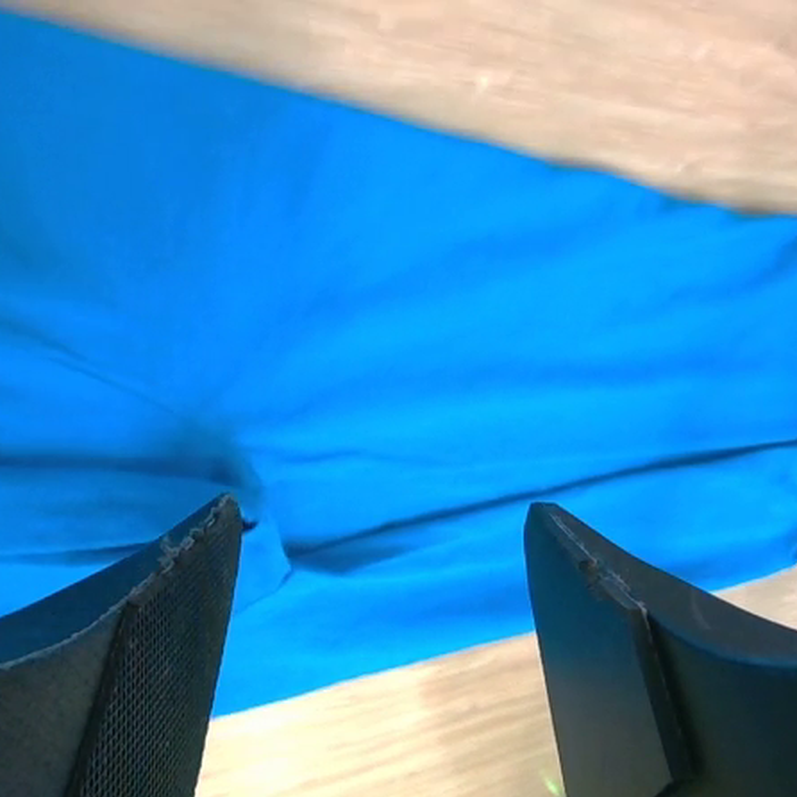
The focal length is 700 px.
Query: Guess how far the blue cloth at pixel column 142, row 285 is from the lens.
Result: 7.8 in
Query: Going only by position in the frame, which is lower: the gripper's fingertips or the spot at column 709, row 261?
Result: the gripper's fingertips
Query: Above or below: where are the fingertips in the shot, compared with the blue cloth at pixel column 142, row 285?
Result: below
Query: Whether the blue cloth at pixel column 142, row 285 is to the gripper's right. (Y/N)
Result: N
